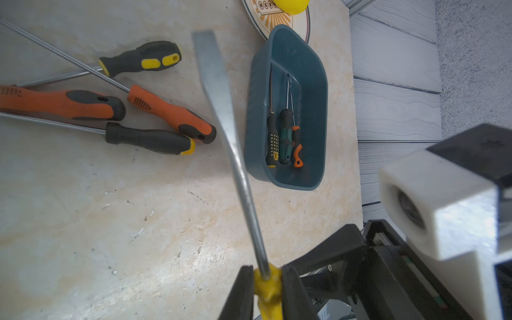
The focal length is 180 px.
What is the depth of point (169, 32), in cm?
23.1
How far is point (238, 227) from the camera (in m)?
0.292
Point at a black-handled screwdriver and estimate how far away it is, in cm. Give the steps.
Position in the image: (287, 114)
Endpoints: (285, 164), (287, 74)
Apparent span = sqrt((287 - 285)^2 + (164 - 74)^2) = 90 px
Physical span ≈ 17.8 cm
Distance from the camera = focal length * physical span / apparent span = 180 * 17.8 / 90 = 35.6 cm
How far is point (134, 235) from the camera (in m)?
0.200
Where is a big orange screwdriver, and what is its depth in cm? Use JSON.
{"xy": [185, 121], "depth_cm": 21.5}
